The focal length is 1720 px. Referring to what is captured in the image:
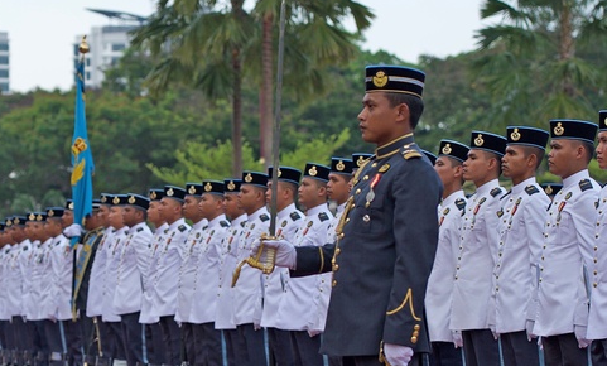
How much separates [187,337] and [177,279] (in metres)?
0.57

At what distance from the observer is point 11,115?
236ft

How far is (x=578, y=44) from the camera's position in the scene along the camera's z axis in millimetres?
29690

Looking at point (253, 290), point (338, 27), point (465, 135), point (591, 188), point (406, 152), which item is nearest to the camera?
point (406, 152)

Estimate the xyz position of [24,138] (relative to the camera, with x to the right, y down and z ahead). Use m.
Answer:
(-10.80, -1.75, 66.12)

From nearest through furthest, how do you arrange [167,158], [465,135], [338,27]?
[338,27] → [465,135] → [167,158]

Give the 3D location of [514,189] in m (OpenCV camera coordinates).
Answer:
(1.38, 0.05, 11.33)

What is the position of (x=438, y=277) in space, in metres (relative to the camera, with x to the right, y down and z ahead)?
(0.93, 0.65, 11.95)

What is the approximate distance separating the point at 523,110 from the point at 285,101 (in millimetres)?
15673

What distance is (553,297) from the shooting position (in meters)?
10.5

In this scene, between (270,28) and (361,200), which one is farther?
(270,28)

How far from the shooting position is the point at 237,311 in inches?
590

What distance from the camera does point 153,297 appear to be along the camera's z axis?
17099 millimetres

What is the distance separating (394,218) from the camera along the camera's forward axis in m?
7.49

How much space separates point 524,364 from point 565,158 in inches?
53.8

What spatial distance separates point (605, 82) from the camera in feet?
95.4

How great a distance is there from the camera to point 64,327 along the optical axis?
68.5 ft

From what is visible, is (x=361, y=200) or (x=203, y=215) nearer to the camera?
(x=361, y=200)

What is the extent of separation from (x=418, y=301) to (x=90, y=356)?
12.6 m

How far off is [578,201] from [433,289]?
5.63 feet

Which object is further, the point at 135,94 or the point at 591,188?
the point at 135,94

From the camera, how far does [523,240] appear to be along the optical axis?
36.4 ft

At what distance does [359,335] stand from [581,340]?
3.07m
